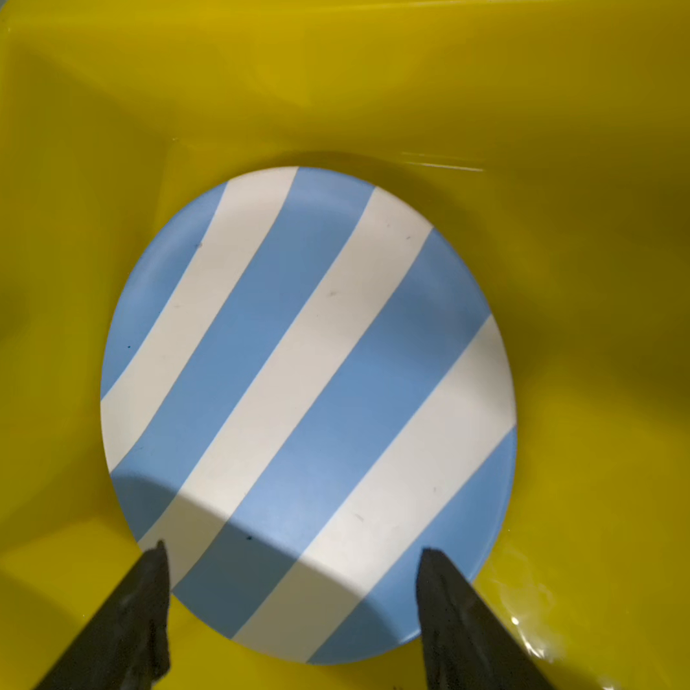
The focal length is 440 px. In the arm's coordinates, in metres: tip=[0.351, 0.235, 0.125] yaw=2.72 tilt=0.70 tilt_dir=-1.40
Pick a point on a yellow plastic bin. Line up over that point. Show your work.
Yellow plastic bin: pixel (643, 116)
Going straight down, the gripper lands at: (380, 474)
Error right in the picture ~ 0.085 m
Error up in the picture ~ 0.105 m
Picture right, in the arm's axes = (cos(yaw), sin(yaw)) = (cos(2.72), sin(2.72)) = (-0.912, 0.409)
Picture up, in the arm's axes = (-sin(yaw), cos(yaw)) = (-0.409, -0.912)
Move = error right * picture right + error up * picture up = 0.085 * (-0.912, 0.409) + 0.105 * (-0.409, -0.912) = (-0.120, -0.061) m
Goal = tip + move = (0.351, 0.235) + (-0.120, -0.061) = (0.231, 0.174) m
Distance to move = sqrt((-0.120)**2 + (-0.061)**2) = 0.135 m
Lined up already (within 0.02 m)? 0.135 >= 0.02, so no
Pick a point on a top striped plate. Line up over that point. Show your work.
Top striped plate: pixel (310, 403)
Going straight down, the gripper lands at: (380, 474)
Error right in the picture ~ -0.030 m
Error up in the picture ~ 0.026 m
Picture right, in the arm's axes = (cos(yaw), sin(yaw)) = (cos(2.72), sin(2.72)) = (-0.912, 0.409)
Picture up, in the arm's axes = (-sin(yaw), cos(yaw)) = (-0.409, -0.912)
Move = error right * picture right + error up * picture up = -0.030 * (-0.912, 0.409) + 0.026 * (-0.409, -0.912) = (0.017, -0.036) m
Goal = tip + move = (0.351, 0.235) + (0.017, -0.036) = (0.368, 0.199) m
Distance to move = sqrt(0.017**2 + (-0.036)**2) = 0.040 m
Lined up already (within 0.02 m)? 0.040 >= 0.02, so no
